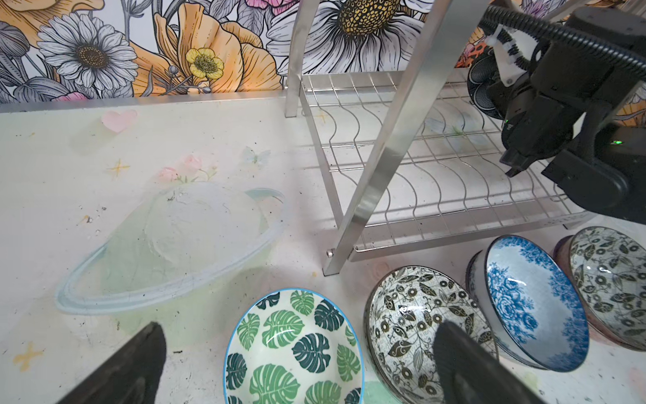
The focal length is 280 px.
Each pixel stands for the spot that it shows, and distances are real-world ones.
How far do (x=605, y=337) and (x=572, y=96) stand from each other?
0.233m

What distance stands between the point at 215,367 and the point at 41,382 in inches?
6.22

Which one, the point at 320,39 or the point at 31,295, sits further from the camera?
the point at 320,39

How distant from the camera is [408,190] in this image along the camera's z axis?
1.439 feet

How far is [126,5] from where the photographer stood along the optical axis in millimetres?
355

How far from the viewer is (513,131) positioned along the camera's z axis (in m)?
0.311

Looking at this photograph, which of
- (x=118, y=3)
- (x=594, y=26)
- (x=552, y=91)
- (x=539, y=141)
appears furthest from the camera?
(x=118, y=3)

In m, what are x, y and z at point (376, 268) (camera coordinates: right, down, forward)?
(0.066, 0.078, 0.369)

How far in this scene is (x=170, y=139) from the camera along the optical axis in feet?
1.349

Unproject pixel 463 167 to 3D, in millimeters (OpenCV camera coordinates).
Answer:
(231, -55, 481)

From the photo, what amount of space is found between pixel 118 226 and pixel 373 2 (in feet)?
1.615

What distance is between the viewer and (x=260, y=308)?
0.273m

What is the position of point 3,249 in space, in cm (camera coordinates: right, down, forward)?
(-37.0, 5.2, 29.7)

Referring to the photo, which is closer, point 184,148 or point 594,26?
point 594,26

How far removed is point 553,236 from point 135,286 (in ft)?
1.869

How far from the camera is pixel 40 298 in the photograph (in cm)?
28.2

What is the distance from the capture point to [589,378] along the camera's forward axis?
35.0 cm

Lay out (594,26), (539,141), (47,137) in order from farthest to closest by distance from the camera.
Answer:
(47,137) > (539,141) > (594,26)

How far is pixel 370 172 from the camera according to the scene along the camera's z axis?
19.3 cm

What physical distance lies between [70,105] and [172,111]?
0.179 metres

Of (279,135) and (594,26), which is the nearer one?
(594,26)

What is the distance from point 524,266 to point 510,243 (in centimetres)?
3.9

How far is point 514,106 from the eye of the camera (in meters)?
0.320
